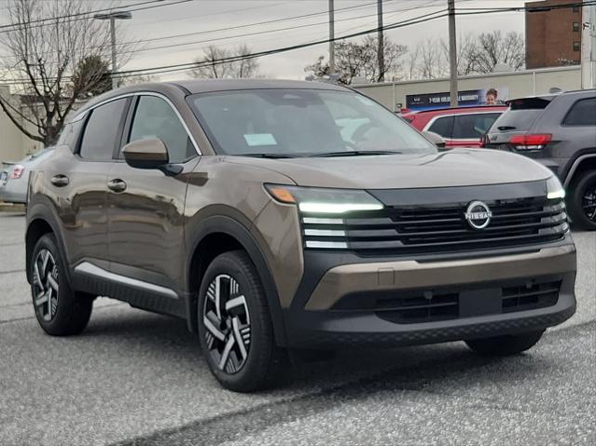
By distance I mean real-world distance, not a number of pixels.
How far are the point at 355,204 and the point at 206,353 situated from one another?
49.2 inches

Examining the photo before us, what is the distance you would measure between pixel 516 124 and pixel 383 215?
9.11 m

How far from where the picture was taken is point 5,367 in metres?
5.92

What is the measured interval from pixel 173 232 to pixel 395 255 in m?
1.42

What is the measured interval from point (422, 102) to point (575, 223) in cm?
3328

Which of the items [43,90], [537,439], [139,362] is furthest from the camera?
[43,90]

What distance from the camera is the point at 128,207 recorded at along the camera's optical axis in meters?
5.87

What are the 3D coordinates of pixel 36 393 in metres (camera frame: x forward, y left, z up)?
(5.20, 1.35, -0.88)

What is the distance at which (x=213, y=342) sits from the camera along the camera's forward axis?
5.16 m

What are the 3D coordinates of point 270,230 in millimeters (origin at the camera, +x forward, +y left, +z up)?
(4684, 130, -35)

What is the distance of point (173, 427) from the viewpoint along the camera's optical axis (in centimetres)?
445

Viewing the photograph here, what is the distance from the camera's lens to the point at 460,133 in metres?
16.9

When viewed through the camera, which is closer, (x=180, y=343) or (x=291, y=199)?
(x=291, y=199)

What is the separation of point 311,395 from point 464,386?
2.44 ft

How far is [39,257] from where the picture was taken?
7124mm

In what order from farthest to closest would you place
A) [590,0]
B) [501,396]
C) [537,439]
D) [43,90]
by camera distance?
[43,90] → [590,0] → [501,396] → [537,439]

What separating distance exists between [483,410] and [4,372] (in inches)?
111

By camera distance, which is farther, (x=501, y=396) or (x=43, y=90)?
(x=43, y=90)

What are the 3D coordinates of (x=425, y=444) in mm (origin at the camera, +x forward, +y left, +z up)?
(3994, -508, -882)

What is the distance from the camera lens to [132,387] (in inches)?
207

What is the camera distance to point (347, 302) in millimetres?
4527

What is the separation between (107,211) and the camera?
6.12 metres
